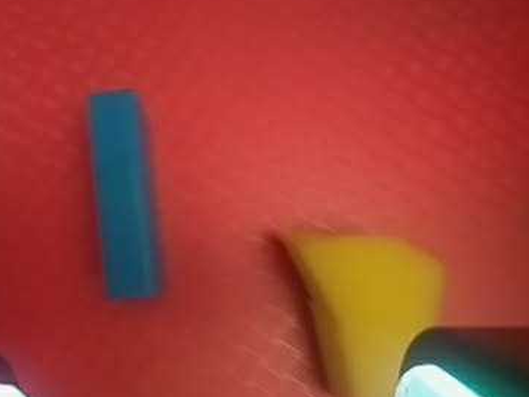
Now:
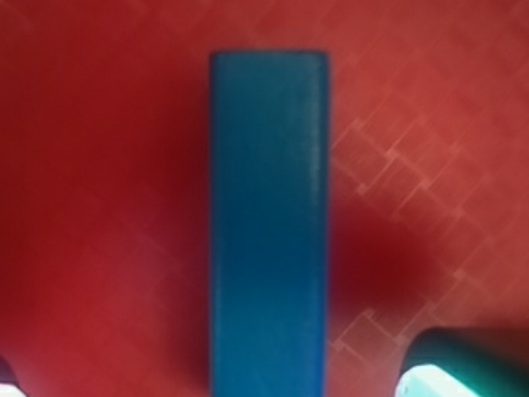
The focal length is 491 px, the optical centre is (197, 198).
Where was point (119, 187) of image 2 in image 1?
[43, 172]
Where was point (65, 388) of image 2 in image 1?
[21, 290]
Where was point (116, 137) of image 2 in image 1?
[40, 146]
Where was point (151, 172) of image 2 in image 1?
[60, 162]
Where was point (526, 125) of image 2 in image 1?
[253, 113]
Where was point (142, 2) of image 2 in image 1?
[48, 80]
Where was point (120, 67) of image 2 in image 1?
[40, 112]
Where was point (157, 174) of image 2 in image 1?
[63, 162]
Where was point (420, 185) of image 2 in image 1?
[201, 151]
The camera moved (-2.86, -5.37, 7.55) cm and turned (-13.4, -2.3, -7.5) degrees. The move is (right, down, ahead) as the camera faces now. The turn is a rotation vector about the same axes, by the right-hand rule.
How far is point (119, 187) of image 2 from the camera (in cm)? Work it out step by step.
Same point in image 1: (43, 172)
Lens distortion: small
Corrected for the turn = (43, 172) rotated by (13.4, 2.3, 7.5) degrees = (70, 35)
Shift in y = 35 - 187 = -152 px
Pixels from centre = 35 - 198 = -163 px
Depth = (focal length * move down - pixels from centre * move ahead) / shift = (491 * (-5.37) - (-163) * 7.55) / (-152) = (-2636.67 - (-1230.65)) / (-152) = -1406.02 / (-152) = 9.3 cm
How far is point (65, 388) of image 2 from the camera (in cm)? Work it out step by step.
Same point in image 1: (21, 290)
Lens distortion: small
Corrected for the turn = (21, 290) rotated by (13.4, 2.3, 7.5) degrees = (42, 152)
Shift in y = 152 - 388 = -236 px
Pixels from centre = 152 - 198 = -46 px
Depth = (focal length * move down - pixels from centre * move ahead) / shift = (491 * (-5.37) - (-46) * 7.55) / (-236) = (-2636.67 - (-347.3)) / (-236) = -2289.37 / (-236) = 9.7 cm
